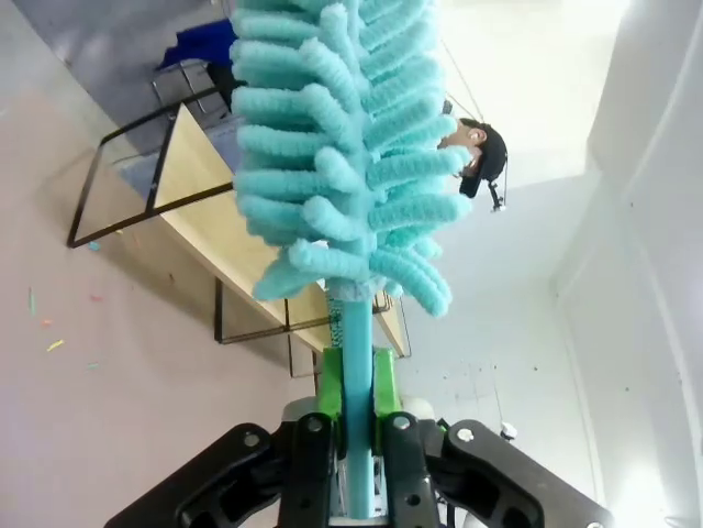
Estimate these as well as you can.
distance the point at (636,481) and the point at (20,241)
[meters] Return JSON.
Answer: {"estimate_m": 3.379}
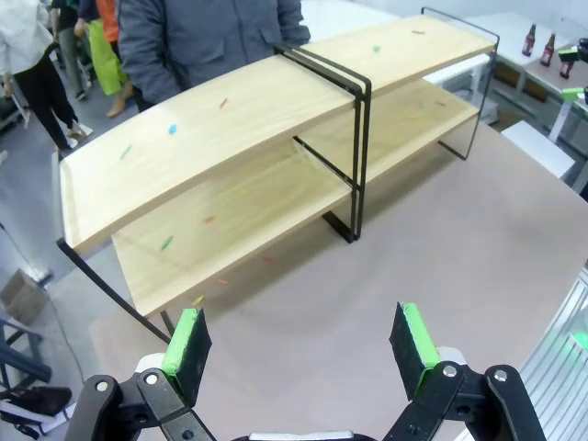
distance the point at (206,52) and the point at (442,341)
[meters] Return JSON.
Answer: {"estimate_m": 0.854}
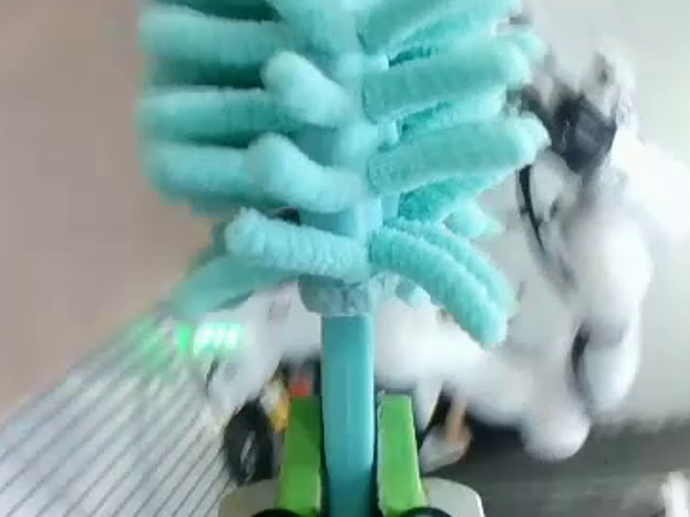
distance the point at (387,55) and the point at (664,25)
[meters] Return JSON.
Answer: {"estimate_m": 3.587}
